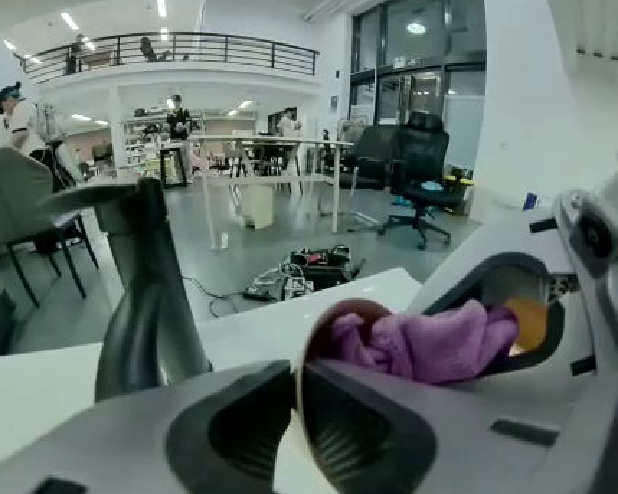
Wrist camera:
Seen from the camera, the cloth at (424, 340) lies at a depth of 0.09 metres.
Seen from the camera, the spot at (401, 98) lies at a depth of 3.99 metres.
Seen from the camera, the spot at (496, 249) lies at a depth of 0.10 metres.
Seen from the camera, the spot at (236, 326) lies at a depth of 0.22 metres.
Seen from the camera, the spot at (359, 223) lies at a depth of 2.11 metres.
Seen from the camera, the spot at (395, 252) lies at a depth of 1.60 metres.
